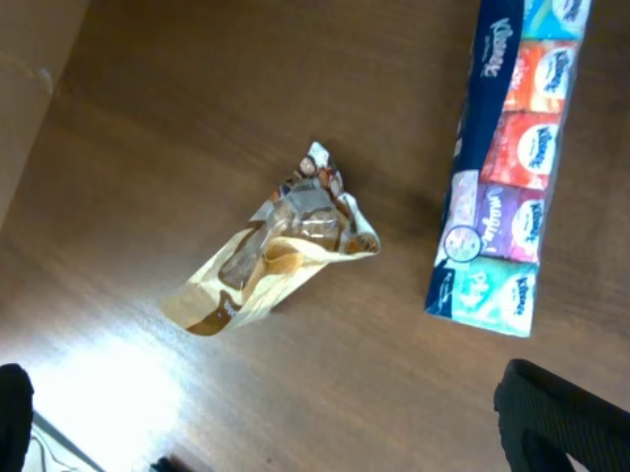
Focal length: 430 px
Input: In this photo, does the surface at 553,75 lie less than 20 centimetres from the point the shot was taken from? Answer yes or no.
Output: No
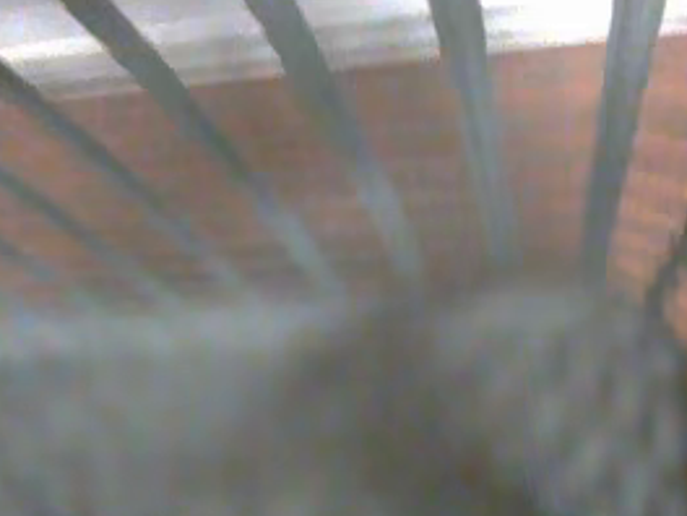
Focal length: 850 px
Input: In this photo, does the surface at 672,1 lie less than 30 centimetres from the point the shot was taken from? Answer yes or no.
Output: Yes
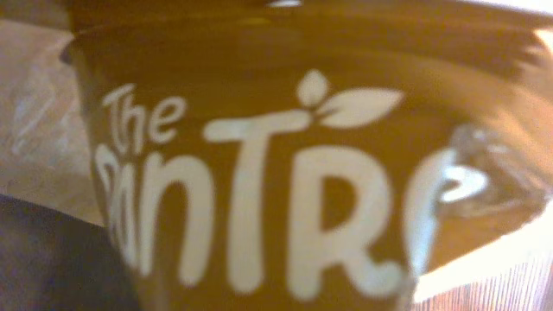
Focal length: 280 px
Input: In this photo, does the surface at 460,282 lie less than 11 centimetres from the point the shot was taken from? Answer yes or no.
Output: No
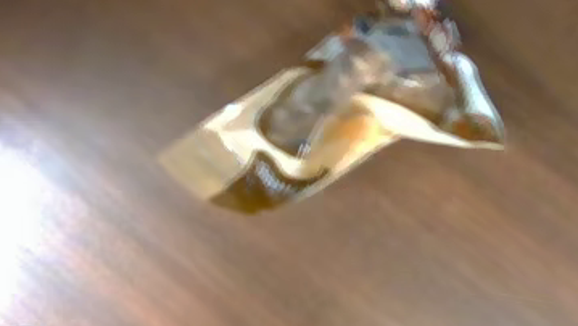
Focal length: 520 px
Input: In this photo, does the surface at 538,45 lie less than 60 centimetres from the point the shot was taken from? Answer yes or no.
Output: Yes
